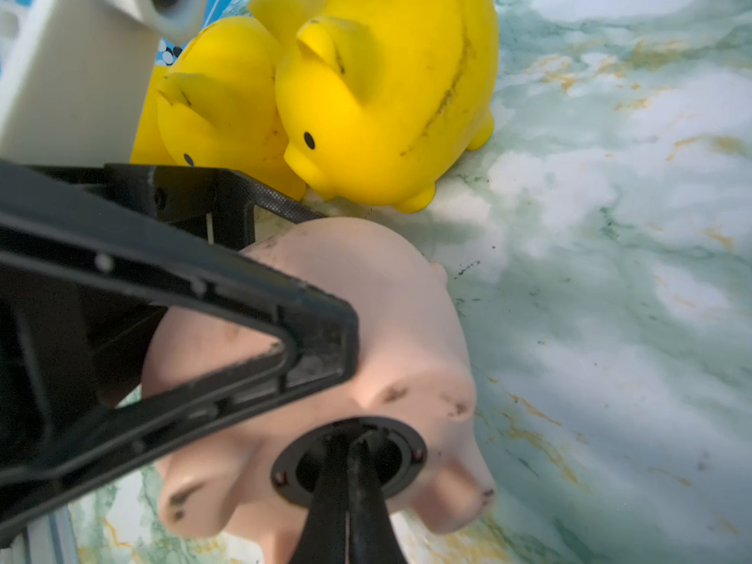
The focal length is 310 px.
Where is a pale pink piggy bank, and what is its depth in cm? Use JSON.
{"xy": [413, 384], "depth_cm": 7.4}
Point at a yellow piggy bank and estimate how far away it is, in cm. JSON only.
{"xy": [388, 67], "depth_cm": 12.3}
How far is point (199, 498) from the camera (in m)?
0.071
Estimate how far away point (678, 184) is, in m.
0.134
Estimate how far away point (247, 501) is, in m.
0.086
